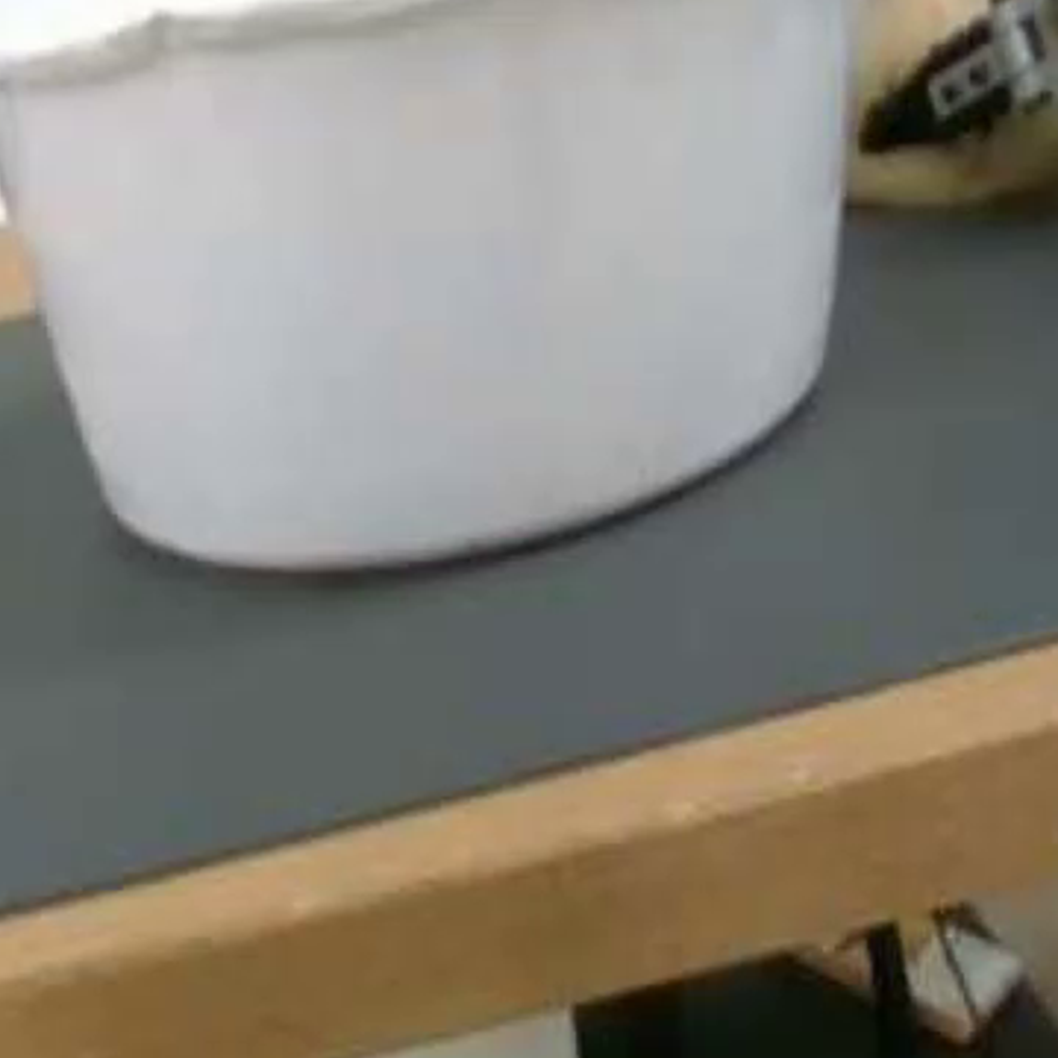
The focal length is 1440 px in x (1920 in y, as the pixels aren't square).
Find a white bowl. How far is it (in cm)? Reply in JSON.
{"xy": [433, 224], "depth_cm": 27.6}
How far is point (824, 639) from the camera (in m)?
0.266
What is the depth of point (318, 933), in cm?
24.1
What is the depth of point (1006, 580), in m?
0.269
